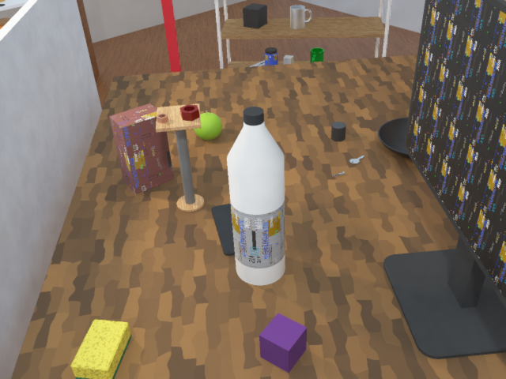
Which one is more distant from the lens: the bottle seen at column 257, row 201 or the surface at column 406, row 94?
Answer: The surface at column 406, row 94.
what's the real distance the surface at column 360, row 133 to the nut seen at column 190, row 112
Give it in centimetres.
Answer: 52.9 centimeters.
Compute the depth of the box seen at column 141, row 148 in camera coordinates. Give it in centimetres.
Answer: 109.3 centimeters.
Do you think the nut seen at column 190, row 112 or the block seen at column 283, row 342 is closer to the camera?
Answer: The block.
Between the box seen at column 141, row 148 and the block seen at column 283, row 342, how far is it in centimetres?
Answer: 54.0 centimeters.
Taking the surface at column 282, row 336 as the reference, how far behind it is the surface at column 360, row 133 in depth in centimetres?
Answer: 56.5 centimeters.
